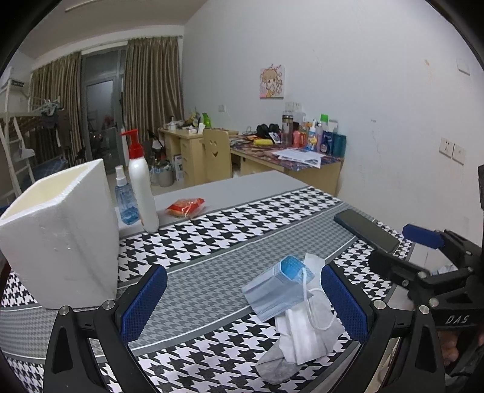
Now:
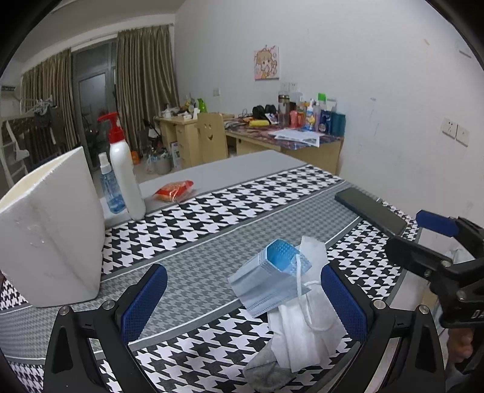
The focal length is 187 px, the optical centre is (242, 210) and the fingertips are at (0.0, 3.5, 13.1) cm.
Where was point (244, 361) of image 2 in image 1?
[255, 359]
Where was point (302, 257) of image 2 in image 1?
[307, 270]
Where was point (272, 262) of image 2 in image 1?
[284, 273]
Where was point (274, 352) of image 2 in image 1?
[281, 349]
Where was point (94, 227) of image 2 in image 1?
[110, 236]
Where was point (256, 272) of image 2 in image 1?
[270, 281]
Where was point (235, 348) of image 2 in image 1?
[247, 347]
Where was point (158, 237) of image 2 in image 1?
[172, 249]
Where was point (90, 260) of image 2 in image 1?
[108, 268]
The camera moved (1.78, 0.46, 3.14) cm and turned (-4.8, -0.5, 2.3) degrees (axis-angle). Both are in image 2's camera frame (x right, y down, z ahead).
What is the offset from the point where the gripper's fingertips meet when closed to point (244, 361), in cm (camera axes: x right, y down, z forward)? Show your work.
Same point in image 1: (255, 359)
Lens distortion: too large to triangulate
Estimated depth ~ 12.3 cm
Right of the camera ~ 0.1 cm
Down from the camera ~ 13.2 cm
Offset = (right, down, depth) - fingertips = (0.1, 13.2, 12.3) - (0.0, 3.5, 13.1) = (0.1, 9.7, -0.8) cm
Would the fingertips close on that exact spot? no
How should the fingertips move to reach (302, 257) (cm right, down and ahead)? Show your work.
Same point in image 1: (307, 270)
Lens distortion: small
With the camera's turn undone = (307, 270) rotated by (4.8, 0.5, -2.3) degrees = (309, 251)
Parallax in x = 309 - 302 = 7 px, too small to triangulate
Estimated depth ~ 11.4 cm
Right of the camera ~ 3.9 cm
Down from the camera ~ 3.0 cm
Offset = (right, down, depth) - fingertips = (3.9, 3.0, 11.4) - (0.0, 3.5, 13.1) = (3.9, -0.5, -1.7) cm
Would the fingertips close on that exact spot? maybe
